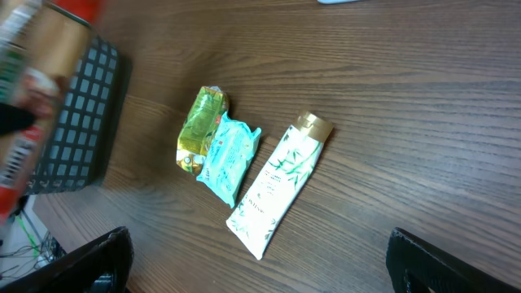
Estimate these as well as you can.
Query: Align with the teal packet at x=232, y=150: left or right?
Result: left
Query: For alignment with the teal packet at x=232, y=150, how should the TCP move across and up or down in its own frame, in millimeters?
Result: left: 42 / down: 106
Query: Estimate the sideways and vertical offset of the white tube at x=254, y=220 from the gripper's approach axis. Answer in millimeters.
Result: left: 7 / down: 174
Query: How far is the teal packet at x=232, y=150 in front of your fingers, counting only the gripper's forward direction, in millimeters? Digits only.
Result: 295
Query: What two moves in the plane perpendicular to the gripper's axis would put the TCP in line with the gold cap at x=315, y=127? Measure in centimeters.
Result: right: 6.9 / down: 4.3
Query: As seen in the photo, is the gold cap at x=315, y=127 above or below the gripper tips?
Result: above
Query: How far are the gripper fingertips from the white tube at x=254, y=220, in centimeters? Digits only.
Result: 27.8
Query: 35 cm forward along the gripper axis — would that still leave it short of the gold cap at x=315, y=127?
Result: no
